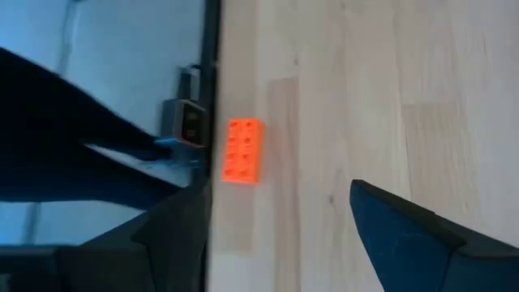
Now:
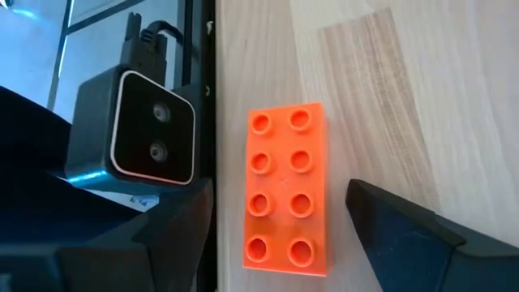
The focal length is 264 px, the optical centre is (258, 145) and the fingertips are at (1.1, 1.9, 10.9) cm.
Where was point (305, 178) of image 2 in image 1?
[248, 148]
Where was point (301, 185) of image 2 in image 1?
[247, 150]
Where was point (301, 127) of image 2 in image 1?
[249, 128]
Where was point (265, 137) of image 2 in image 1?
[235, 130]
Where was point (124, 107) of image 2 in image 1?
[182, 116]
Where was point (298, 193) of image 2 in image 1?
[246, 153]
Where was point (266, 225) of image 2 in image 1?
[232, 164]
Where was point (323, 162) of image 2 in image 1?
[256, 143]
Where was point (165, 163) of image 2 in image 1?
[194, 136]
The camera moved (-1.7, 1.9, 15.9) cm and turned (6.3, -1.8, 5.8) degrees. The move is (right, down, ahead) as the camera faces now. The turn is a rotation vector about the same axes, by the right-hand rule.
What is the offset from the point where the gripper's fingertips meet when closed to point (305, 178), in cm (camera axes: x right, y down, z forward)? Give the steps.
Same point in image 1: (248, 148)
Lens distortion: small
Corrected for the turn = (248, 148) rotated by (-6.3, 1.8, -5.8) degrees = (258, 178)
Disparity in x = 258 - 305 = -47 px
Pixels from centre = 258 - 258 = 0 px
Depth = (focal length × move right - pixels from centre × move ahead) / disparity = (264 × (-1.7) - 0 × 15.9) / (-47) = (-448.8 - 0) / (-47) = -448.8 / (-47) = 9.5 cm
Right of the camera = (x - centre x) × depth / focal length = (305 - 258) × 9.5 / 264 = 1.7 cm
Down from the camera = (y - centre y) × depth / focal length = (178 - 145) × 9.5 / 264 = 1.2 cm
Offset = (right, down, depth) - fingertips = (1.7, 1.2, 9.5) - (1.1, 1.9, 10.9) = (0.6, -0.7, -1.4) cm
Is that point where the fingertips would close? maybe
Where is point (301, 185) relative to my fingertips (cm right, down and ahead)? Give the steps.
Same point in image 1: (247, 150)
Lens distortion: small
Corrected for the turn = (247, 150) rotated by (-6.3, 1.8, -5.8) degrees = (257, 180)
Disparity in x = 257 - 301 = -44 px
Pixels from centre = 257 - 258 = -1 px
Depth = (focal length × move right - pixels from centre × move ahead) / disparity = (264 × (-1.7) - (-1) × 15.9) / (-44) = (-448.8 - (-15.9)) / (-44) = -432.9 / (-44) = 9.8 cm
Right of the camera = (x - centre x) × depth / focal length = (301 - 258) × 9.8 / 264 = 1.6 cm
Down from the camera = (y - centre y) × depth / focal length = (185 - 145) × 9.8 / 264 = 1.5 cm
Offset = (right, down, depth) - fingertips = (1.6, 1.5, 9.8) - (1.1, 1.9, 10.9) = (0.5, -0.4, -1.1) cm
Is that point where the fingertips would close? yes
